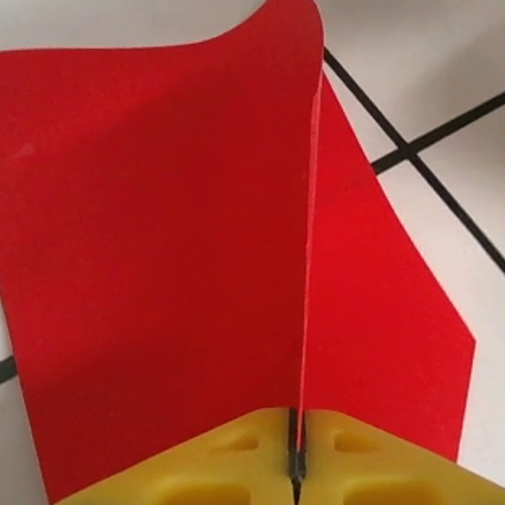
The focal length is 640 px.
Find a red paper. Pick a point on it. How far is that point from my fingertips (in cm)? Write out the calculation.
Where the fingertips would meet: at (298, 442), depth ≈ 9.4 cm
Red paper: at (167, 190), depth ≈ 14.8 cm
Forward = object depth − fingertip depth = 14.8 − 9.4 = 5.4 cm
Right of the fingertips ≈ -2.9 cm
Down from the fingertips ≈ -3.9 cm
Distance = √(forward² + right² + down²) = √(5.4² + (-2.9)² + (-3.9)²) = 7.3 cm
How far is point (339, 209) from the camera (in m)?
0.16
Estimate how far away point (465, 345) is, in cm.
15.2
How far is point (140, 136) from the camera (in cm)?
15.3
